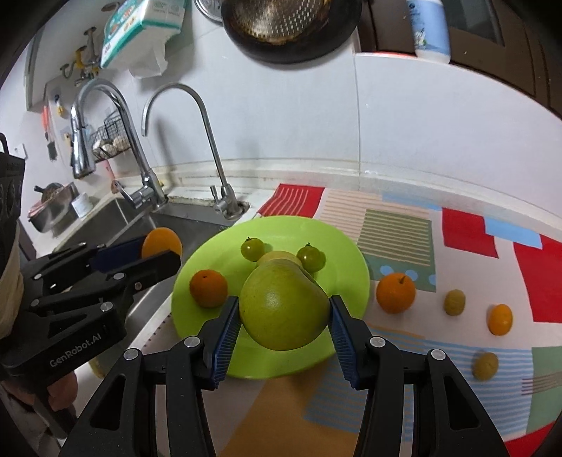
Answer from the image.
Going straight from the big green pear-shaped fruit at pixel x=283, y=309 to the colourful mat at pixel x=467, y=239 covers 30.8 centimeters.
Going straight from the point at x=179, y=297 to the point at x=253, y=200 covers 24.4 centimeters.
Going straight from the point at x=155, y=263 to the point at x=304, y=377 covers 14.7 centimeters.
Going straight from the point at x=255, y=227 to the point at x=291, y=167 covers 15.8 centimeters.
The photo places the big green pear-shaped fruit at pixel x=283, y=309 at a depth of 9.5 centimeters.
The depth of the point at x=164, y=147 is 50.5 centimeters.
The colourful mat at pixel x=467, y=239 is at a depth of 23.5 centimeters.
